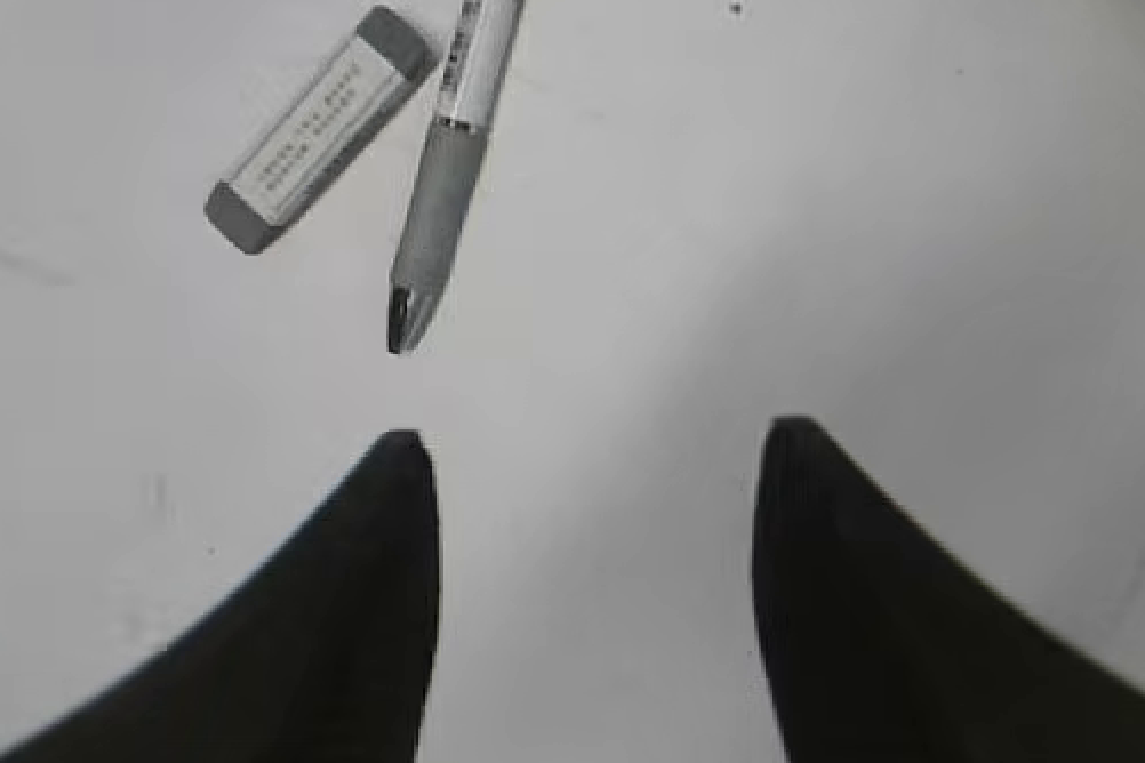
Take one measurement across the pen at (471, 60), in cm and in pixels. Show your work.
Actual span ≈ 1.3 cm
Edge pixels: (448, 53), (505, 70)
Span in pixels = √((505 - 448)² + (70 - 53)²) = 59 px
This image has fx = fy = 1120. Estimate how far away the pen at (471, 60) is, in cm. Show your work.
Depth = focal length · actual span / span in pixels = 1120 · 1.3 / 59 = 24.7 cm
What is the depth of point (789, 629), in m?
0.106
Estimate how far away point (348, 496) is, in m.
0.100
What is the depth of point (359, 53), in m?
0.250
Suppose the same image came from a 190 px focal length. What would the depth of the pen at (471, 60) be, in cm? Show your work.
Depth = focal length · actual span / span in pixels = 190 · 1.3 / 59 = 4.2 cm
